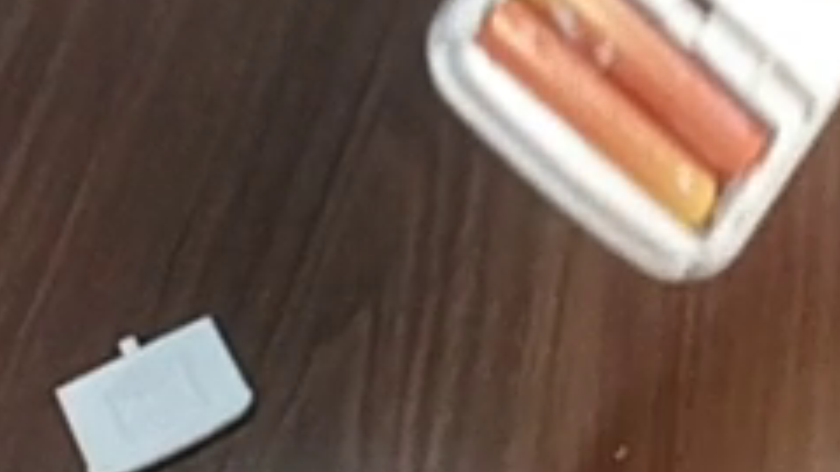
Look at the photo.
1. Across, is the small white square plastic cover bigger than 100 mm? (yes/no)
No.
2. Distance of the small white square plastic cover at (180, 389) relative to the orange battery at (519, 40)? [millimeters]
192 mm.
3. what is distance of the small white square plastic cover to the camera
[millimeters]
319 mm.
